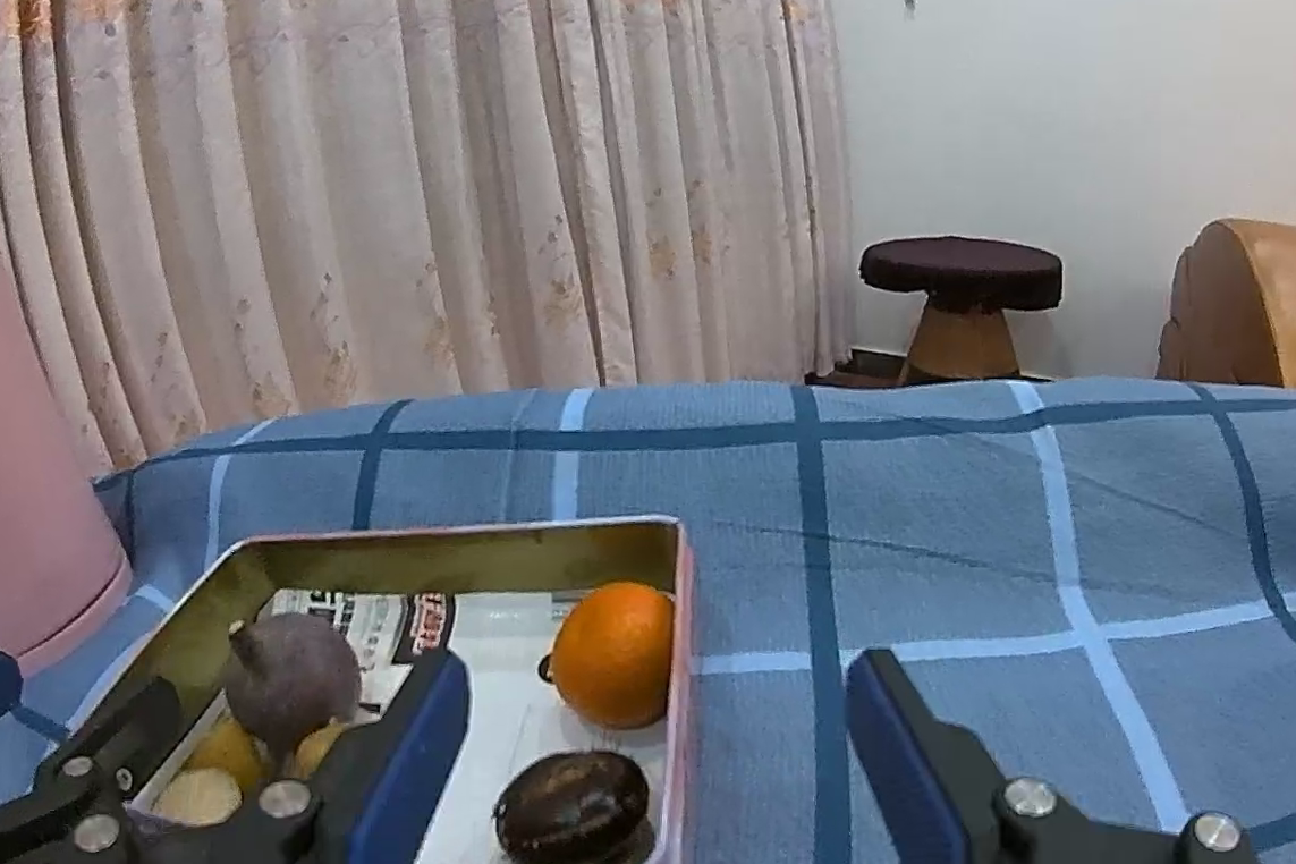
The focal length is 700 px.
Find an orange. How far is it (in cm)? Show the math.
Position in the image: (611, 651)
Endpoints: (604, 727), (618, 583)
Apparent size = sqrt((618 - 604)**2 + (727 - 583)**2) = 145 px
Physical size ~ 4.6 cm
Distance = focal length * physical size / apparent size = 700 * 4.6 / 145 = 22.2 cm
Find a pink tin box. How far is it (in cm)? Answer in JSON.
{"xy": [510, 585], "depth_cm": 27.3}
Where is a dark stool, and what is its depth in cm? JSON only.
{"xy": [976, 282], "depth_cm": 169.0}
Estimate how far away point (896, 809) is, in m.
0.086
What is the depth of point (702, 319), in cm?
182.8
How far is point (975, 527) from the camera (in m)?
0.260
